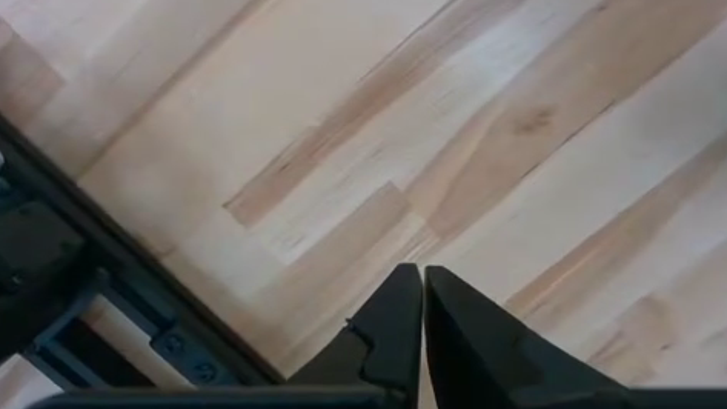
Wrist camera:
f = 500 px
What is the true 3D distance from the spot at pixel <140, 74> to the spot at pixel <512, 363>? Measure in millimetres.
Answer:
About 210 mm.
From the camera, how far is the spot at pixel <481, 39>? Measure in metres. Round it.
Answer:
Close to 0.22 m.
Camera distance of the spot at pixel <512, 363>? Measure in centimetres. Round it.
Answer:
Close to 6 cm.
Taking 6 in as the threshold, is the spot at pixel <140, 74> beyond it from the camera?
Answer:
Yes
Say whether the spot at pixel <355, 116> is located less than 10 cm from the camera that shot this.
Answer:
No
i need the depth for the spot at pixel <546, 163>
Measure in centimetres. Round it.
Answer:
The depth is 23 cm.
